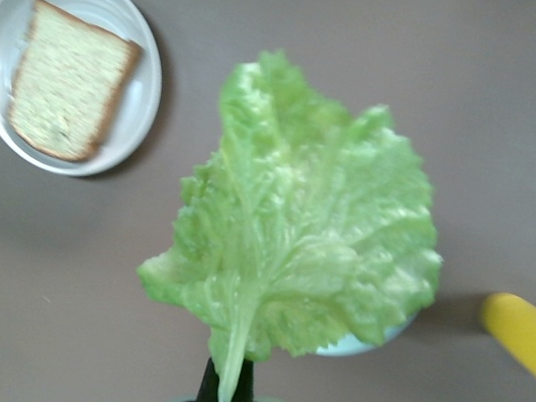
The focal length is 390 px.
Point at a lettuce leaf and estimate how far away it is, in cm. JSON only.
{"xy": [301, 239], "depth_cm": 13.7}
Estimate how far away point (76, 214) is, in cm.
45.0
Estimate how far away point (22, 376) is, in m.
0.498
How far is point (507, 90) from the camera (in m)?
0.374
